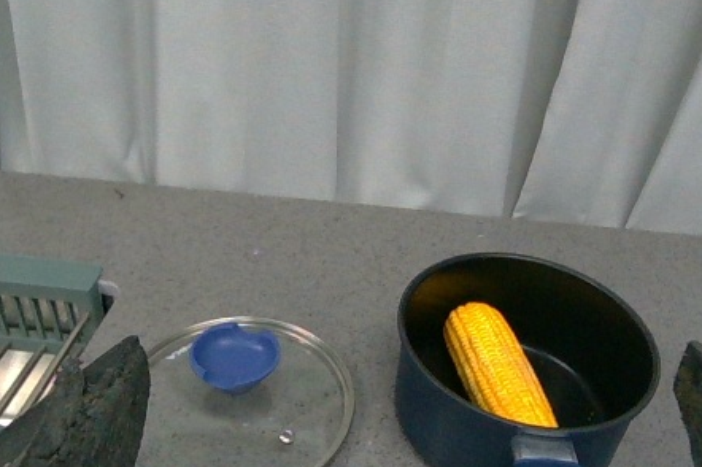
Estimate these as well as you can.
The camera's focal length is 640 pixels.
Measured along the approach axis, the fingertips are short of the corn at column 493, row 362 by 10 inches.
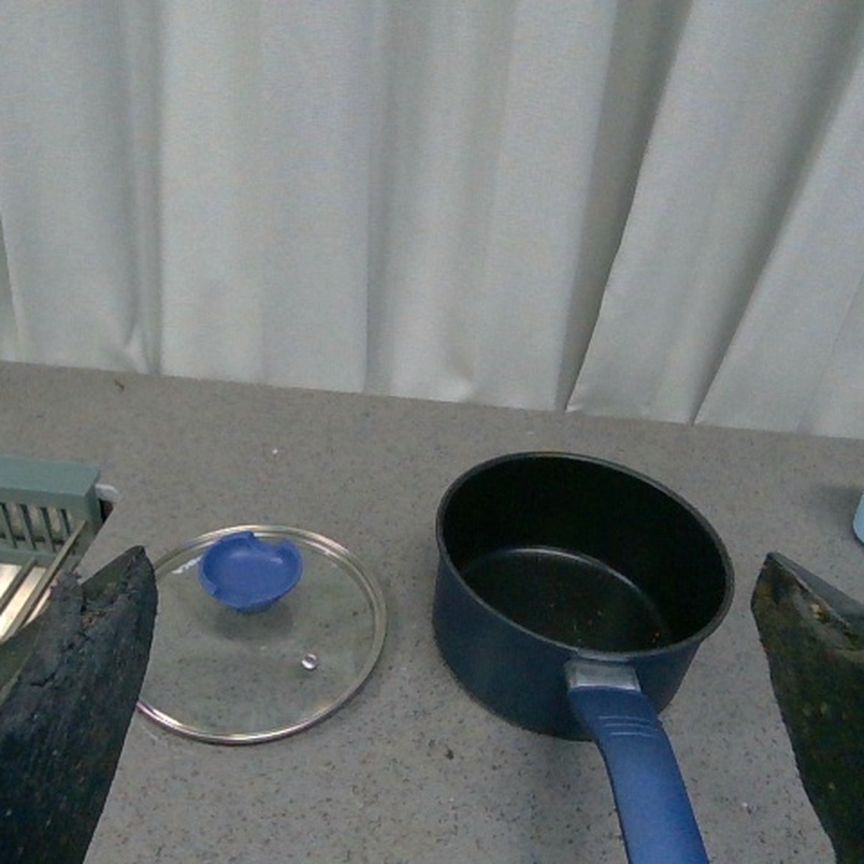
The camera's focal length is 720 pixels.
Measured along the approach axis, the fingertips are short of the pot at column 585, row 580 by 12 inches.
